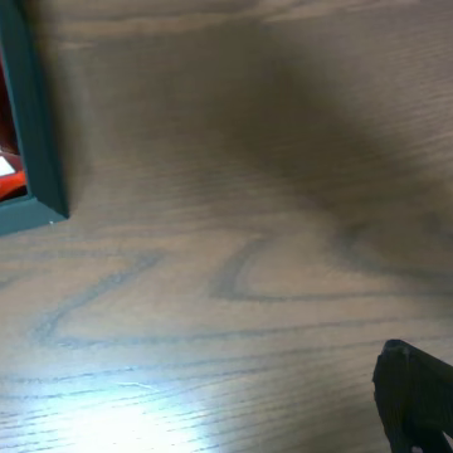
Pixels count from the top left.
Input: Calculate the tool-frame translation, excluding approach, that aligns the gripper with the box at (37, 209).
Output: You'd move 89 mm to the left and 29 mm down.
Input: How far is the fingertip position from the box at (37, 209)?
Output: I estimate 193 mm.
